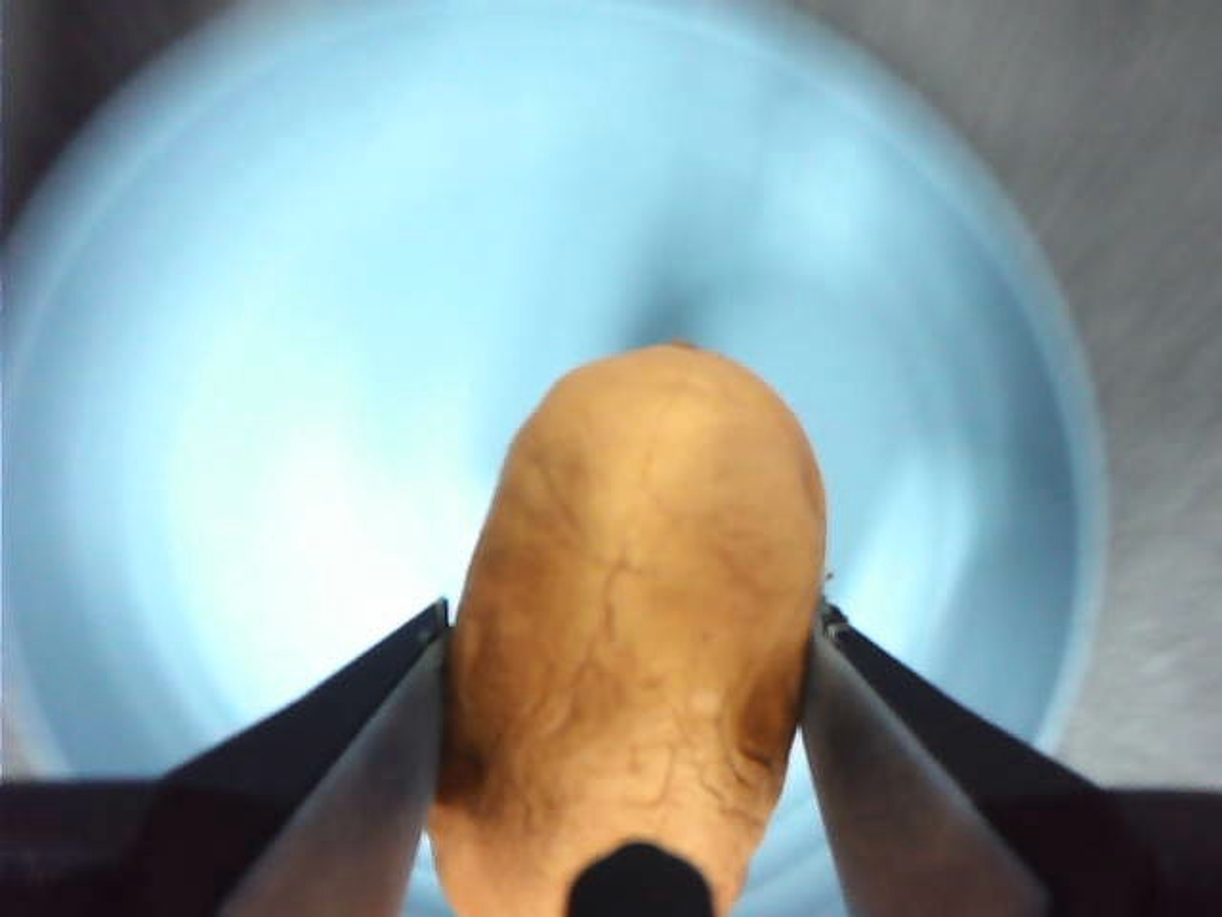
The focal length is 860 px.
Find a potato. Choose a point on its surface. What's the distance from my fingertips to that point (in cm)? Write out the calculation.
Where the fingertips would meet: at (625, 622), depth ≈ 13.4 cm
Potato: at (625, 667), depth ≈ 10.2 cm
Forward = object depth - fingertip depth = 10.2 - 13.4 = -3.2 cm
Right of the fingertips ≈ 0.0 cm
Down from the fingertips ≈ -0.1 cm
Distance = √(forward² + right² + down²) = √((-3.2)² + 0.0² + (-0.1)²) = 3.2 cm
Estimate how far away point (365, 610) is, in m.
0.179
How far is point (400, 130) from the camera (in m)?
0.160
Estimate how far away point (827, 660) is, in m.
0.113
